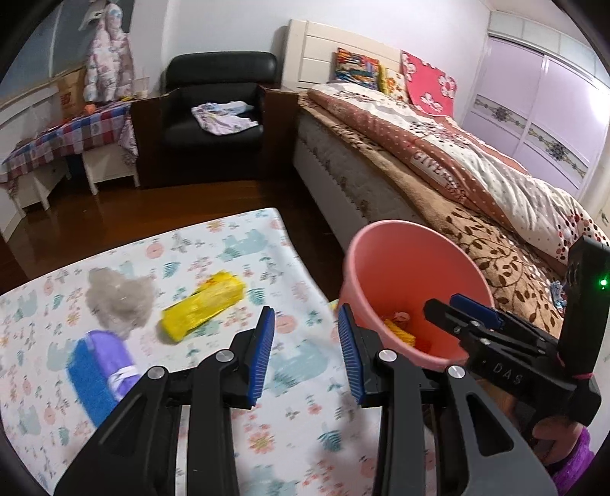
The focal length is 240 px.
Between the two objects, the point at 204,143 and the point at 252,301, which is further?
the point at 204,143

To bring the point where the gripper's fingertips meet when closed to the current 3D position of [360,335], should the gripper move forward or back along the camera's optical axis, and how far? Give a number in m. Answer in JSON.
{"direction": "back", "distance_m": 0.036}

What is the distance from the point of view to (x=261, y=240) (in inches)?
11.74

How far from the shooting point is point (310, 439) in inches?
5.89

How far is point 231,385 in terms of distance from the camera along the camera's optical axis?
6.7cm

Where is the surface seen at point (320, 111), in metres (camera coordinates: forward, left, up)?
(0.999, -0.072, 0.686)

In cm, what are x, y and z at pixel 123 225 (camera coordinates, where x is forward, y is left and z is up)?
(91.4, 92.0, 13.3)

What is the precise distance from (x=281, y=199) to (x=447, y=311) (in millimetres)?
1150

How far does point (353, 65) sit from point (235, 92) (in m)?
0.877

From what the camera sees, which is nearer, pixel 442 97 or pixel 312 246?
pixel 312 246

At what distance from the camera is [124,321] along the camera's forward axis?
0.176 meters

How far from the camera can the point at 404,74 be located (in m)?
1.473

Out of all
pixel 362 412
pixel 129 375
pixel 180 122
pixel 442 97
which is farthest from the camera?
pixel 442 97

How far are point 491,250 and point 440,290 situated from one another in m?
0.169

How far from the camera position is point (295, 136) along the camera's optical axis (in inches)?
46.75

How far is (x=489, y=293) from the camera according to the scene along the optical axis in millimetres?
251

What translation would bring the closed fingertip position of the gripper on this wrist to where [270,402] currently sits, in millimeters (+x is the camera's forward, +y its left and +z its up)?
(39, 30, -94)

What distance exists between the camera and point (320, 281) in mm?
898

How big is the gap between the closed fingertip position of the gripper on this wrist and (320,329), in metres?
0.104

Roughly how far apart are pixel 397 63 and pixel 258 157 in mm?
1539

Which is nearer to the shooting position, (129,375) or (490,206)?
(129,375)

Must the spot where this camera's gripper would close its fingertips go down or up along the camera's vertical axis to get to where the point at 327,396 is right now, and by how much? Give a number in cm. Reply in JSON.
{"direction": "down", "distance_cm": 9.4}

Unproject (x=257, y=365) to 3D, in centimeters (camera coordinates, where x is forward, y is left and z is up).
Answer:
(7.9, 1.8, -4.2)

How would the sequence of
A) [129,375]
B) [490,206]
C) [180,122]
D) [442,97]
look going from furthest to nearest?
[442,97]
[180,122]
[490,206]
[129,375]

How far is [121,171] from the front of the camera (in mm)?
1023

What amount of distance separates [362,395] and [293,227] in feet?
3.406

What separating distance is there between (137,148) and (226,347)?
126.9 cm
